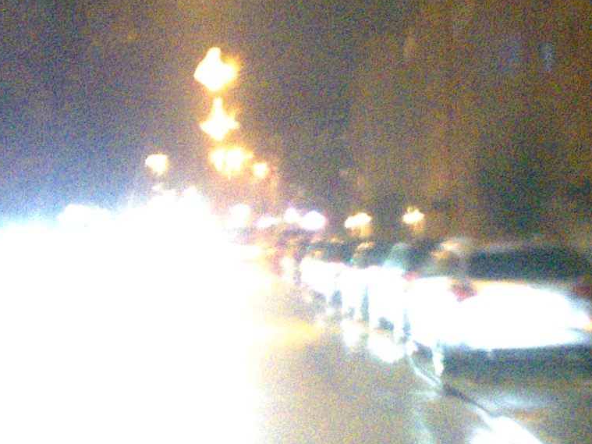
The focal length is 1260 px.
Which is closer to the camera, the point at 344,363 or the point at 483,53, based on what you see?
the point at 344,363

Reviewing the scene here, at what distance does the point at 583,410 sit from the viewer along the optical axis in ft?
35.9

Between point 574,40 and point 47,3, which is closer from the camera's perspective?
point 47,3

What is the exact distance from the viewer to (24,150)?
169 ft

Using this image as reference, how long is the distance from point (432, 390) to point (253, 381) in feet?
6.31

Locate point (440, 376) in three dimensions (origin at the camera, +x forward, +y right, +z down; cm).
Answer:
(1365, 156, 159)

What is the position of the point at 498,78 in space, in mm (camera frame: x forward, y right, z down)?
(53545, 8604, -5800)

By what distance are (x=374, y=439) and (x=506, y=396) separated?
13.9 ft

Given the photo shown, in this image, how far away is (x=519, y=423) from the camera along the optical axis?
1352 centimetres

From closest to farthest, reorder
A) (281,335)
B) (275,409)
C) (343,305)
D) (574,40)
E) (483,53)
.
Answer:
(275,409)
(281,335)
(343,305)
(574,40)
(483,53)

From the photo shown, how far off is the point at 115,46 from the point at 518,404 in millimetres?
18007

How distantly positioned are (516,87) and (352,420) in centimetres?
4433

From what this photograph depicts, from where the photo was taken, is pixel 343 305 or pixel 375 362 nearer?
pixel 375 362

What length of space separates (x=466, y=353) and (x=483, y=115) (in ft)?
134

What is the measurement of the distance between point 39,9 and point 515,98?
30.5m

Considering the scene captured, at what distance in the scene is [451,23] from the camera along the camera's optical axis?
210ft

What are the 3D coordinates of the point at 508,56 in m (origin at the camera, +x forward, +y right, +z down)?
(53.50, 9.00, -6.66)

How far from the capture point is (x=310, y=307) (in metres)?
30.0

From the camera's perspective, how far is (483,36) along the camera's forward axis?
176 feet

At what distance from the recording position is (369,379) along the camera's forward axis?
13.6 m

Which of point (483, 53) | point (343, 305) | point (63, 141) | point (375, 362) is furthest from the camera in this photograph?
point (63, 141)

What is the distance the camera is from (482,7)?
5356 cm

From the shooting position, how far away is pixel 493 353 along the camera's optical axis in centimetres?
1353
